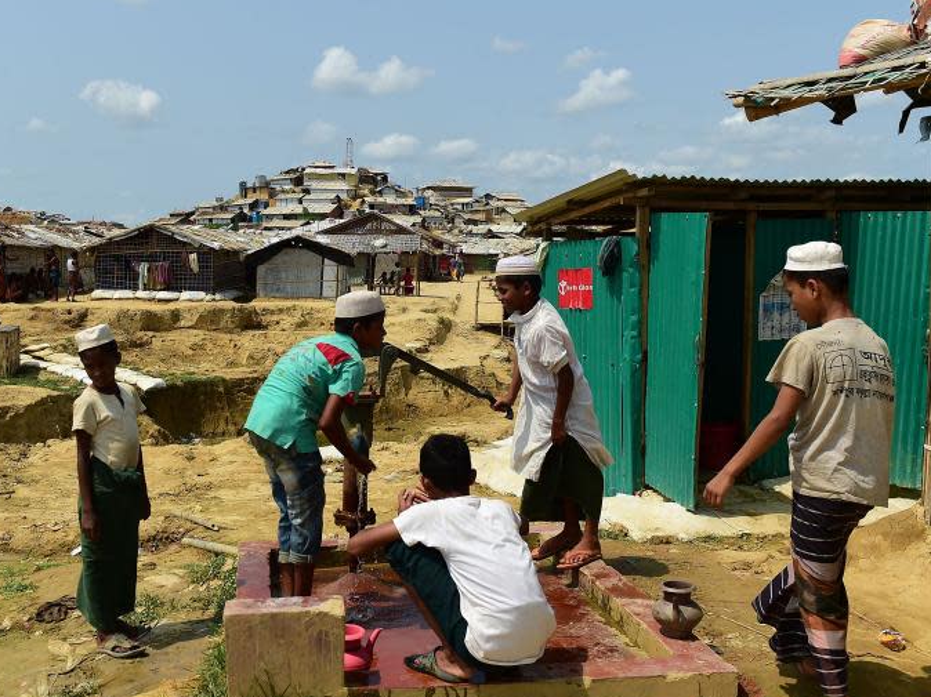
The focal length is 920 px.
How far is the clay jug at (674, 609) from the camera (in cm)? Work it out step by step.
Endpoints: (678, 579), (678, 639)
Actual size ≈ 25.7 cm
Apparent size = 639 - 579 = 60 px
Distance = focal length × actual size / apparent size = 920 × 25.7 / 60 = 394.1 cm
